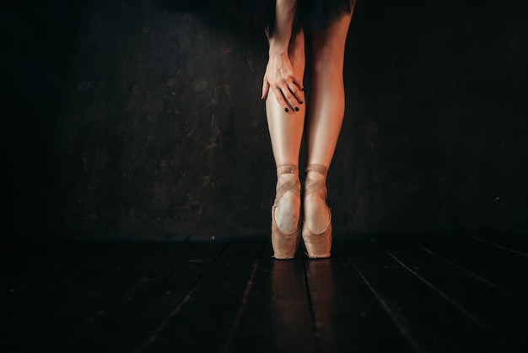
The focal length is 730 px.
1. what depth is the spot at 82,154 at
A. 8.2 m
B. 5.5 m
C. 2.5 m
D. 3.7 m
C
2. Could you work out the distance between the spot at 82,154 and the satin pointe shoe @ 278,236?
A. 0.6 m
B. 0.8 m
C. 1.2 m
B
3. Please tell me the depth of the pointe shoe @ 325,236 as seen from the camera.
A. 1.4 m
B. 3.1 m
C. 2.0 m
C
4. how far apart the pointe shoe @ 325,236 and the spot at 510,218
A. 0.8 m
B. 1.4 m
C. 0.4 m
A
